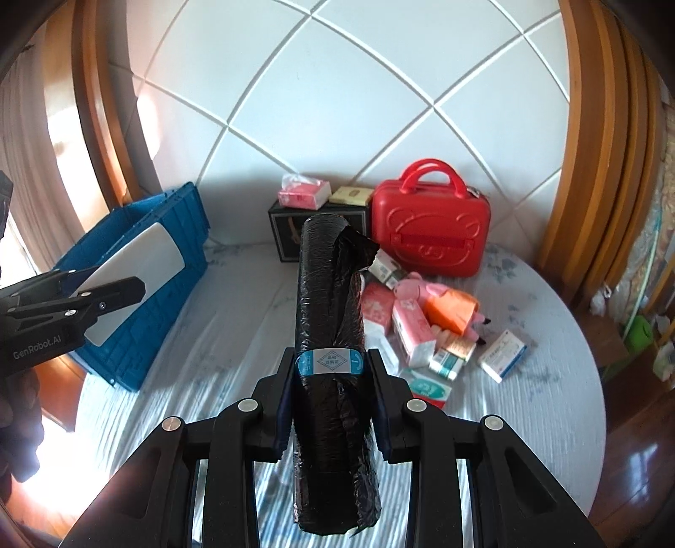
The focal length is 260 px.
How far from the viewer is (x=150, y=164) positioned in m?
0.724

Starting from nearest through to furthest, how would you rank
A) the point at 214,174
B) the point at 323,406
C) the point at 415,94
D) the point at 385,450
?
the point at 385,450 → the point at 323,406 → the point at 415,94 → the point at 214,174

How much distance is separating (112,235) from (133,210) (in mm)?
125

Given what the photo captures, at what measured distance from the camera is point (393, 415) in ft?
0.240

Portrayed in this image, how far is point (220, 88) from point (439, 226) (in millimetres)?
740

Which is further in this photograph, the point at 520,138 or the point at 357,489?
the point at 520,138

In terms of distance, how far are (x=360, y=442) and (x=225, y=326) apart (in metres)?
0.617

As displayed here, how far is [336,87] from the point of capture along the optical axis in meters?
0.543

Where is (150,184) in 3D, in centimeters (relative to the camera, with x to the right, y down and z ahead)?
(-71.8, -41.2, 78.2)

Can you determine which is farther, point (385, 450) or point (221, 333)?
point (221, 333)

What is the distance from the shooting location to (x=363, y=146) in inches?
25.72

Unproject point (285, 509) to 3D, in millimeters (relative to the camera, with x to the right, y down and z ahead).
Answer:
(-77, 362, 305)

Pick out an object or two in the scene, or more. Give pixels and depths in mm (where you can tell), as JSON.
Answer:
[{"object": "black bag roll", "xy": [331, 295], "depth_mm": 111}, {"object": "blue band", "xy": [329, 363]}, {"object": "pale striped cloth", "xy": [210, 404], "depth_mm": 462}]

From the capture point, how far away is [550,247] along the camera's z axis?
0.628 metres

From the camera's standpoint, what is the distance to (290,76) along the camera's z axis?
1.732 ft

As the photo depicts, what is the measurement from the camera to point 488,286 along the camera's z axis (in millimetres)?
630

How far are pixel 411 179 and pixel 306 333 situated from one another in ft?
1.790

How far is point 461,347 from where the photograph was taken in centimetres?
45.4
